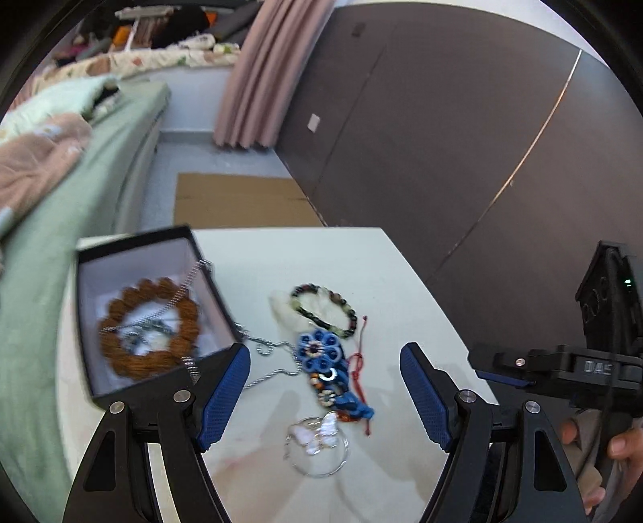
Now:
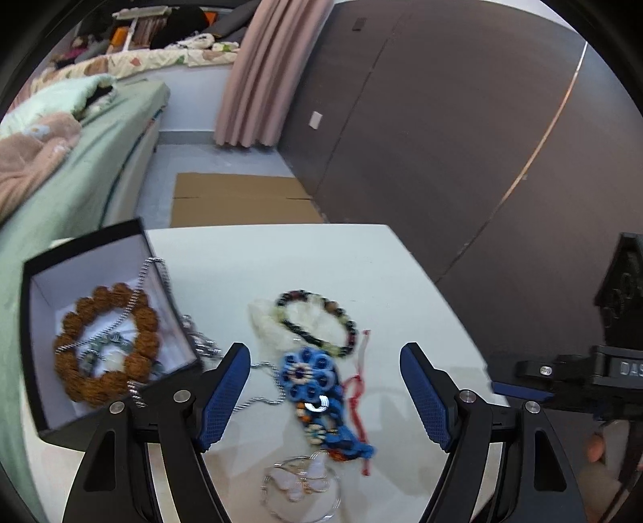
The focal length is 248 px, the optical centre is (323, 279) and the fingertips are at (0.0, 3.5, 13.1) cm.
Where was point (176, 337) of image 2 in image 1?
[214, 326]
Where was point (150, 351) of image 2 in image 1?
[192, 337]
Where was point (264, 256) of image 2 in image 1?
[278, 255]
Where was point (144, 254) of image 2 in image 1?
[189, 255]
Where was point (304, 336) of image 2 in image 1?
[315, 321]
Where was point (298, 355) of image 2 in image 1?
[312, 335]
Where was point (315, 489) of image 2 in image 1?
[327, 445]
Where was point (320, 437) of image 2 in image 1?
[331, 400]
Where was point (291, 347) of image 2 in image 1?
[306, 329]
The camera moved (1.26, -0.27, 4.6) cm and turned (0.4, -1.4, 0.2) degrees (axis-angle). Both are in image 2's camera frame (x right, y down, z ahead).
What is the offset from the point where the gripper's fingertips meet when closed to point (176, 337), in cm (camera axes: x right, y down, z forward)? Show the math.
Match in image 1: (214, 326)
Lens distortion: too large to triangulate
Estimated depth ≈ 12.8 cm
Right of the camera ≈ -8.9 cm
Down from the camera ≈ 3.5 cm
Offset = (right, down, depth) − fingertips = (-8.9, 3.5, 12.8) − (0.0, 3.5, 13.1) = (-8.9, 0.0, -0.3) cm
Would the fingertips close on that exact spot? no
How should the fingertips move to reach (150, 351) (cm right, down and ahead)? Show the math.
Match in image 1: (192, 337)
Lens distortion: too large to triangulate
Estimated depth ≈ 12.2 cm
Right of the camera ≈ -10.8 cm
Down from the camera ≈ 4.5 cm
Offset = (right, down, depth) − fingertips = (-10.8, 4.5, 12.2) − (0.0, 3.5, 13.1) = (-10.8, 1.0, -0.9) cm
Would the fingertips close on that exact spot? no
